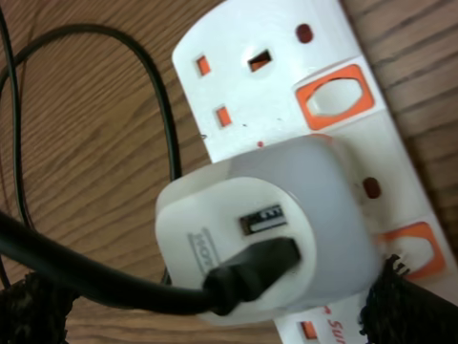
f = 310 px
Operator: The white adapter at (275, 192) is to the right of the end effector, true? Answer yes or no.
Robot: Yes
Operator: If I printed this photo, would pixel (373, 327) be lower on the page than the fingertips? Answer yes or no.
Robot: Yes
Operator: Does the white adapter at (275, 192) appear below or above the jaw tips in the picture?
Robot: Above
